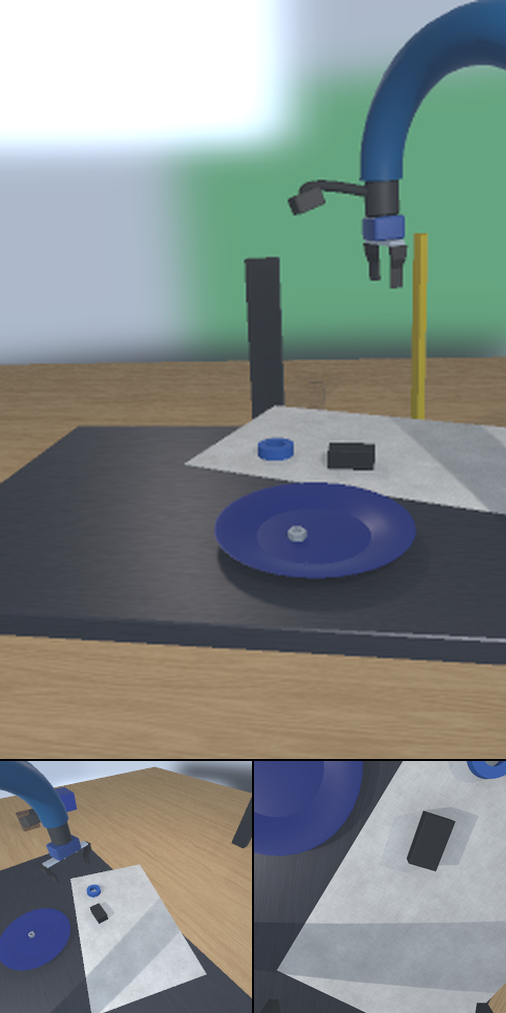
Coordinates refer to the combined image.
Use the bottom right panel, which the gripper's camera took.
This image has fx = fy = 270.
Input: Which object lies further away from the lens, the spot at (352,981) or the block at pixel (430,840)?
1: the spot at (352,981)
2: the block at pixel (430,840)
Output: 1: the spot at (352,981)
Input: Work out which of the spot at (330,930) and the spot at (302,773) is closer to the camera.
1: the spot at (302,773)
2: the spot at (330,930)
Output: 1: the spot at (302,773)
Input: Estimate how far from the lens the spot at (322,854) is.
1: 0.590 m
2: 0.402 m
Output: 2: 0.402 m
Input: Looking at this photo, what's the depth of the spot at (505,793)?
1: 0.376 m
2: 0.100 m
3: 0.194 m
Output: 1: 0.376 m
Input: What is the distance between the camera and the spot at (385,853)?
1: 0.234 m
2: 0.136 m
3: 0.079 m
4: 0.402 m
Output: 4: 0.402 m
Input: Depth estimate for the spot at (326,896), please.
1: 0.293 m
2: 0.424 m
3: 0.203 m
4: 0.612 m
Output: 2: 0.424 m
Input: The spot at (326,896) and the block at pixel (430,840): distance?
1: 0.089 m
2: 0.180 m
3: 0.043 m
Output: 2: 0.180 m
